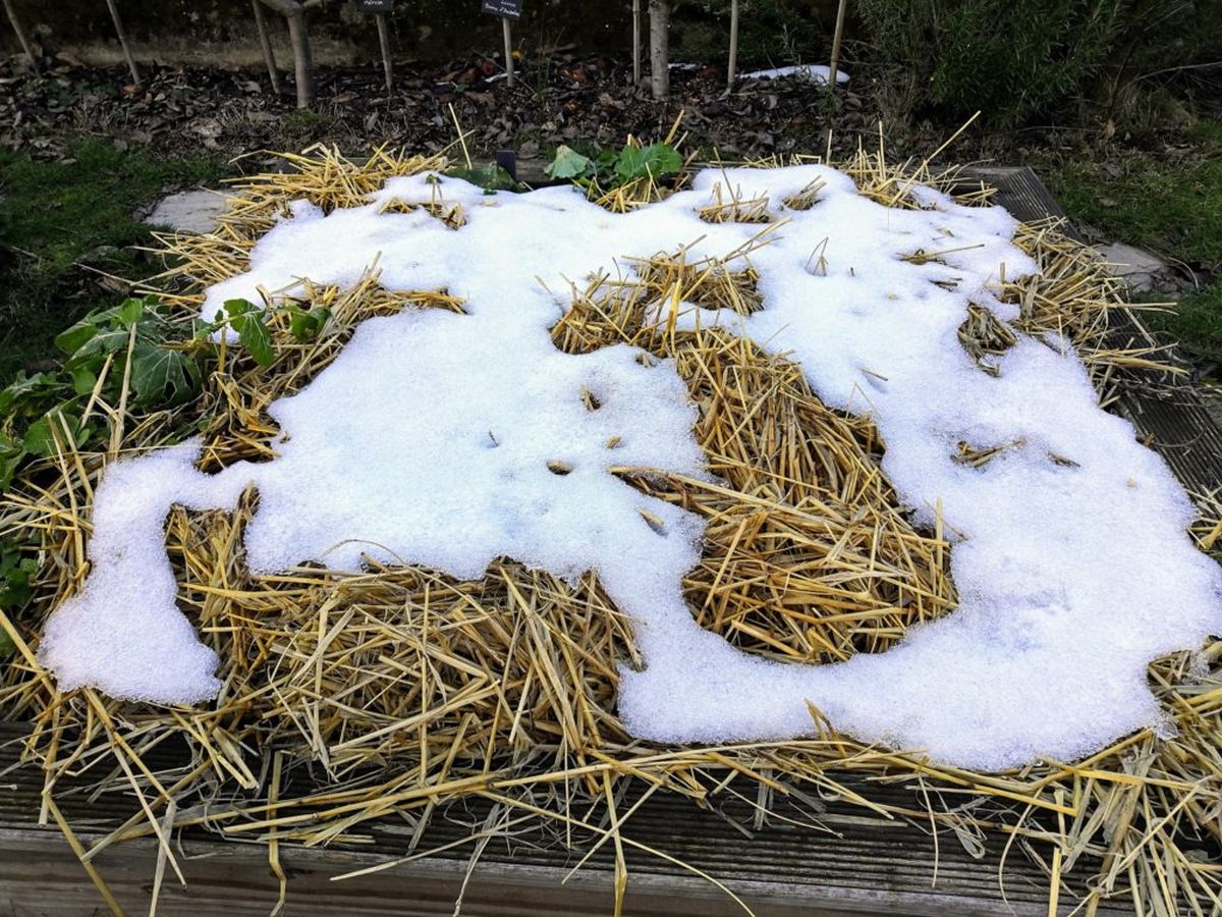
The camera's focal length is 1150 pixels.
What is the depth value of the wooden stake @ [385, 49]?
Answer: 3.65 meters.
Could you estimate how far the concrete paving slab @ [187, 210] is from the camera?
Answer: 3.04 meters.
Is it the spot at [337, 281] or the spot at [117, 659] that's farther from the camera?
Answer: The spot at [337, 281].
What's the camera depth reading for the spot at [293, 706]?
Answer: 1.53 meters.
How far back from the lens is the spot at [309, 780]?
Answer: 1.50 meters.
